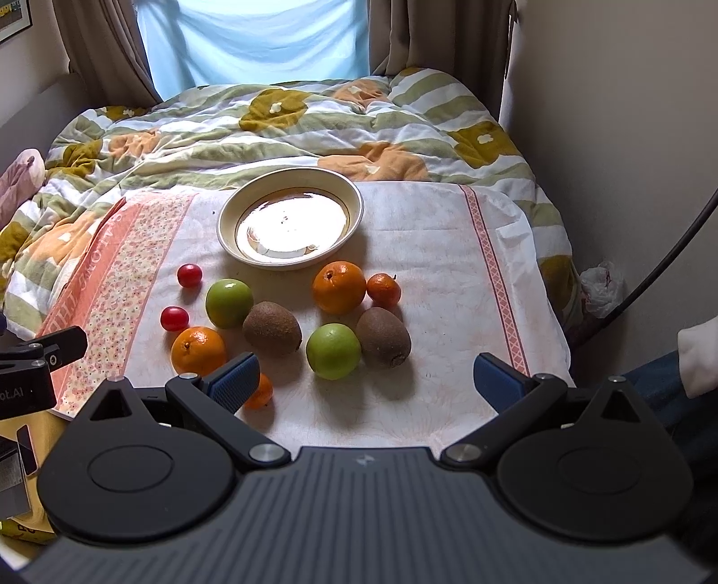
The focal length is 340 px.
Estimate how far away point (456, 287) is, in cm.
39.9
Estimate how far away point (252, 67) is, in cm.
138.0
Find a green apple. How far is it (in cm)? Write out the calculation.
Pixel: (332, 345)
Edge pixels: (321, 326), (345, 375)
Span in pixels = √((345 - 321)² + (375 - 326)²) = 55 px
Actual span ≈ 5.2 cm
Depth = focal length × actual span / span in pixels = 340 × 5.2 / 55 = 32.1 cm
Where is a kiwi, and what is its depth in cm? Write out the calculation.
Pixel: (385, 339)
Edge pixels: (361, 344), (406, 329)
Span in pixels = √((406 - 361)² + (344 - 329)²) = 47 px
Actual span ≈ 4.7 cm
Depth = focal length × actual span / span in pixels = 340 × 4.7 / 47 = 34.0 cm
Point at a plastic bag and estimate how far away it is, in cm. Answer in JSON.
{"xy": [601, 282], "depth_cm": 72.3}
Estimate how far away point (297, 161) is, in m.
0.857
